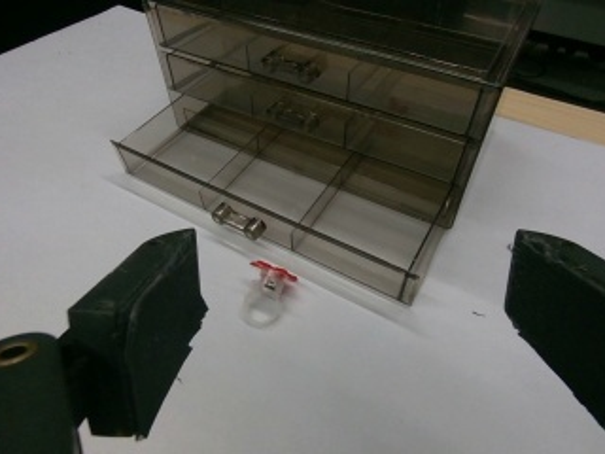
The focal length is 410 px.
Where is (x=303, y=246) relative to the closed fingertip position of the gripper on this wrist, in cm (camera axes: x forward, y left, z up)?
(13.6, 1.2, -0.4)

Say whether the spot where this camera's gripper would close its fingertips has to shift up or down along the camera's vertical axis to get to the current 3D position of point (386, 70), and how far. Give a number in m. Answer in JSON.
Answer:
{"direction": "up", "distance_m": 0.092}

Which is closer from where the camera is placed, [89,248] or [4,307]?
[4,307]

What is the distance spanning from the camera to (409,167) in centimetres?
25.0

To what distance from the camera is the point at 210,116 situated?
32.3cm

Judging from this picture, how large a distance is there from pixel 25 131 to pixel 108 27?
206 millimetres

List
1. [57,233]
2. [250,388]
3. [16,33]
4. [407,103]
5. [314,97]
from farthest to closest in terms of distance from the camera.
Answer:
[16,33] > [57,233] > [314,97] > [407,103] > [250,388]

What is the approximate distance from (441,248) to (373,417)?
114 millimetres

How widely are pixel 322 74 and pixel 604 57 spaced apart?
198.6 centimetres

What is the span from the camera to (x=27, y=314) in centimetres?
23.5

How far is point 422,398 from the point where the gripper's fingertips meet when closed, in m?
0.123

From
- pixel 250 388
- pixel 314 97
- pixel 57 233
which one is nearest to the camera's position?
pixel 250 388

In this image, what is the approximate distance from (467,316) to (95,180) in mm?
273

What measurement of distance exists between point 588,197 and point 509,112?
139 millimetres

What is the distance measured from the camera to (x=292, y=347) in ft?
0.714

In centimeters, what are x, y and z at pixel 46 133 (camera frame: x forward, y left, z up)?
(34.9, 21.4, 7.8)

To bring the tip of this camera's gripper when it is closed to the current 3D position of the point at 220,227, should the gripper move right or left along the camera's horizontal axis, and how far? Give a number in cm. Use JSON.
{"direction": "left", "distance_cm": 6.7}

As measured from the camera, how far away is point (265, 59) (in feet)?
0.818

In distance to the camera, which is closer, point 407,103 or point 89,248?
point 407,103

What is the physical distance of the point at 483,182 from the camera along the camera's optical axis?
298 mm

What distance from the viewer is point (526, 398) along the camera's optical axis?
19.6 centimetres

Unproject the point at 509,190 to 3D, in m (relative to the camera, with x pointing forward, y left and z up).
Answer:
(0.292, -0.150, 0.027)

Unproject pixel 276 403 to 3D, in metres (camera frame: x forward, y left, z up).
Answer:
(0.198, 0.012, -0.086)

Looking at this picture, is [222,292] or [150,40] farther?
[150,40]

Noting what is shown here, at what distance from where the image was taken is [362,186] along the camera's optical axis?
291 millimetres

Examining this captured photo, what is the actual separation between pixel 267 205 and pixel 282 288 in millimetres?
69

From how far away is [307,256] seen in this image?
9.95 inches
